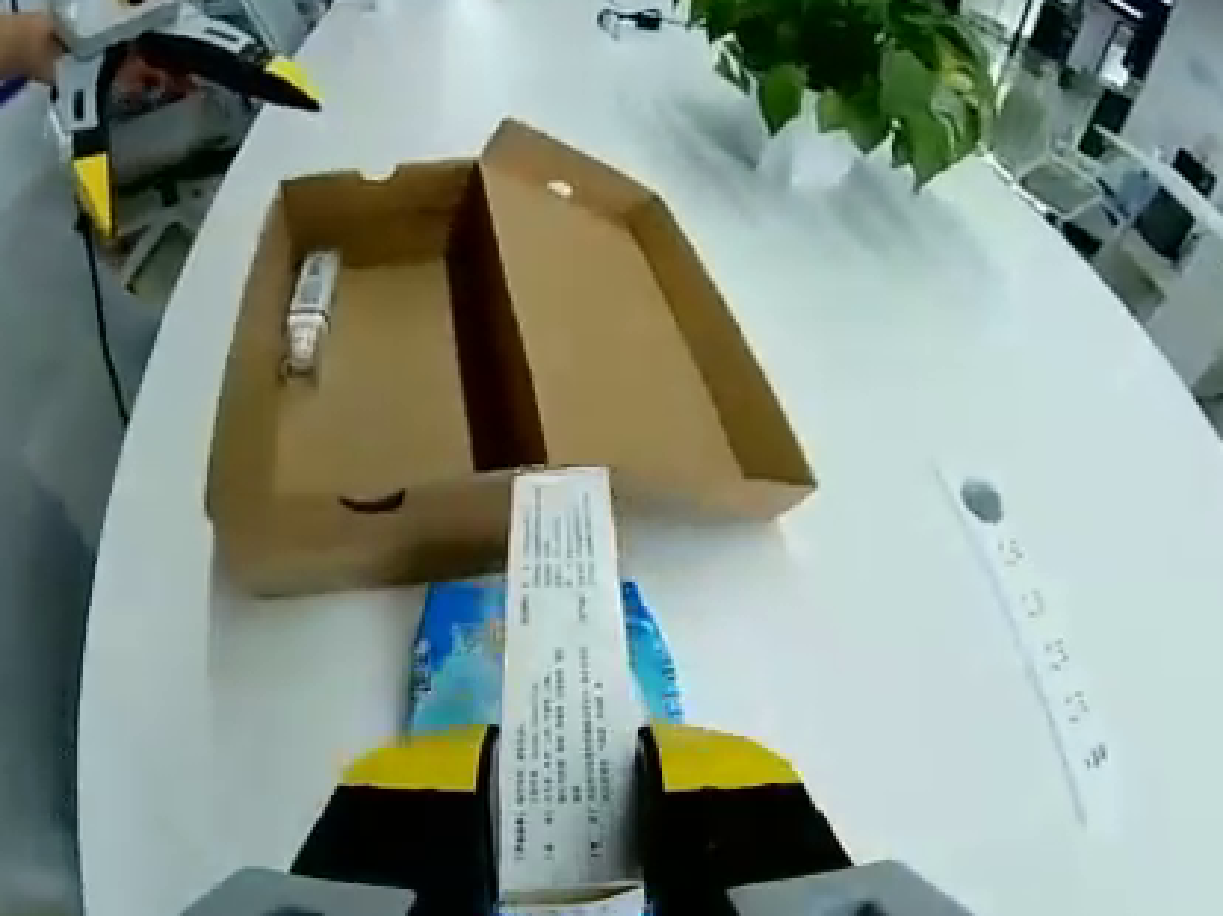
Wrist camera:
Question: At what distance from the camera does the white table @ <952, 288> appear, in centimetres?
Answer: about 55.6 cm

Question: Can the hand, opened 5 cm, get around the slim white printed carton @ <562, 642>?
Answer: yes

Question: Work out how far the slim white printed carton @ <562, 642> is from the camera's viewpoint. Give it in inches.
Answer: about 5.1 in

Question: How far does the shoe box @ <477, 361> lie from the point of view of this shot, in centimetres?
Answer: about 41.5 cm

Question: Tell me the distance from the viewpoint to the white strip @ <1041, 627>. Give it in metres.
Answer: about 0.323 m

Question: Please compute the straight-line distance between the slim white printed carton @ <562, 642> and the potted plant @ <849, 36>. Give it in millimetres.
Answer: about 610 mm

